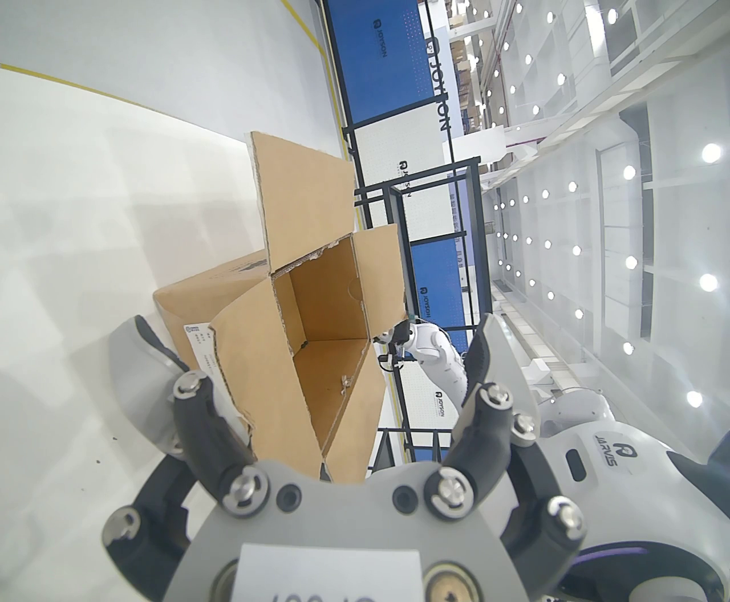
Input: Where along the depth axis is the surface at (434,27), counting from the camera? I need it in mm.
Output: 2639 millimeters
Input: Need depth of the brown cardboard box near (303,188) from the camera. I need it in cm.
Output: 28.9 centimeters
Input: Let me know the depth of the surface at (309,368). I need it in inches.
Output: 20.4 inches
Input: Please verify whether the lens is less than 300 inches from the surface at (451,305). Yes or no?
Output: Yes
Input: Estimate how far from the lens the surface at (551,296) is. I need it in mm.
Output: 5413 millimeters
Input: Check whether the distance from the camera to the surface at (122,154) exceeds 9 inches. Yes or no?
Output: Yes
